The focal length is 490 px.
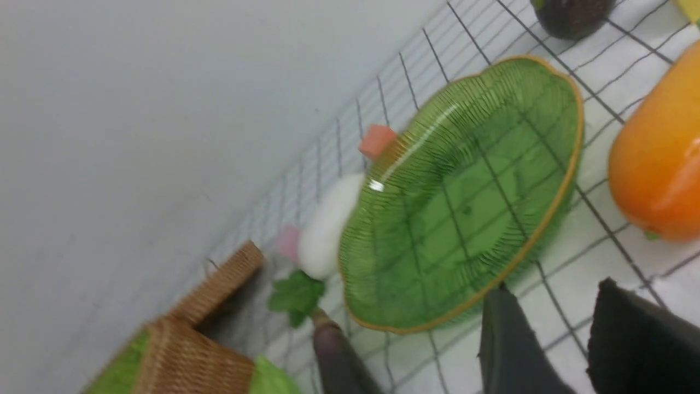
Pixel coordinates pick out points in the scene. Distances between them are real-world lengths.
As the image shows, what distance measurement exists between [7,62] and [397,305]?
0.677 metres

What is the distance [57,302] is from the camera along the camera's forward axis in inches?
40.11

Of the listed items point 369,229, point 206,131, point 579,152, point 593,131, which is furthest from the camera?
point 206,131

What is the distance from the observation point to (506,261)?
352mm

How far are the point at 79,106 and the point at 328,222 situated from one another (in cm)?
49.5

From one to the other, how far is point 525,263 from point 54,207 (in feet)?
2.811

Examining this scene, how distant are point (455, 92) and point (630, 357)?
0.395m

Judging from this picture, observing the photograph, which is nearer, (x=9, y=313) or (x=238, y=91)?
(x=238, y=91)

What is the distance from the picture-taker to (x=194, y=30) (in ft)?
2.365

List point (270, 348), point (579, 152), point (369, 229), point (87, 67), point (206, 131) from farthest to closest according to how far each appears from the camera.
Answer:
point (206, 131) → point (87, 67) → point (270, 348) → point (369, 229) → point (579, 152)

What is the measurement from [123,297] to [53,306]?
0.138 m

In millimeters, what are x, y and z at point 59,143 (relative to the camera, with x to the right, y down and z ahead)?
(-484, -101, 801)

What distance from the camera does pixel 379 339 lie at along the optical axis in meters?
0.421

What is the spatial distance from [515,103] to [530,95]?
0.061 ft

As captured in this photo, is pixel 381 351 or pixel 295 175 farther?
pixel 295 175

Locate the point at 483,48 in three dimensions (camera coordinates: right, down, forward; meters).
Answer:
(0.136, -0.174, 0.552)

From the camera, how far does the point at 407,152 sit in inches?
19.46

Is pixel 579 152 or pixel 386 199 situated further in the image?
pixel 386 199

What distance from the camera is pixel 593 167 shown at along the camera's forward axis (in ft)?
1.105

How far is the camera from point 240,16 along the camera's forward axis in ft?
2.351

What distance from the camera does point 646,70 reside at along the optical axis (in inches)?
13.66

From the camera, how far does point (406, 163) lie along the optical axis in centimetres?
49.5

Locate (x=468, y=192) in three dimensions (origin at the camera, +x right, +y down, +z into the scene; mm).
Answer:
(94, -11, 433)
